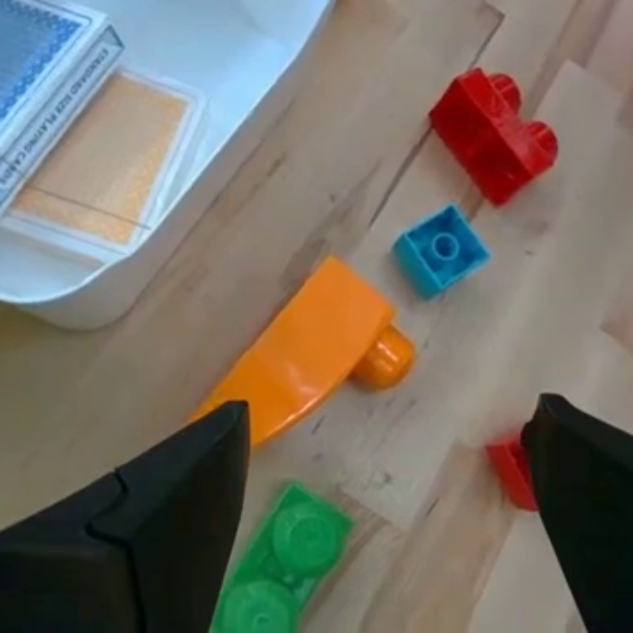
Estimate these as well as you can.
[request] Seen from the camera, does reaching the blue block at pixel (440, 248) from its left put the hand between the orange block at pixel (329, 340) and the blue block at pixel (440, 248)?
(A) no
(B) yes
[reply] (B)
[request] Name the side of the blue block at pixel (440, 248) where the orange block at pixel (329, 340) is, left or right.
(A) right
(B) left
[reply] (B)
